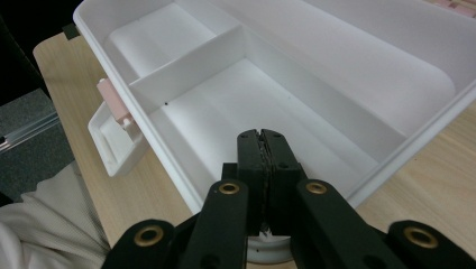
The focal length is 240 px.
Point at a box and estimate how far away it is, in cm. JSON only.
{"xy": [341, 73], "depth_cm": 14.2}
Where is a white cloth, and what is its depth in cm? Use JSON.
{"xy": [52, 232], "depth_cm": 27.9}
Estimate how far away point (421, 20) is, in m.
0.131
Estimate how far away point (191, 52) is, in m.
0.135
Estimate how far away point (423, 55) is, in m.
0.138
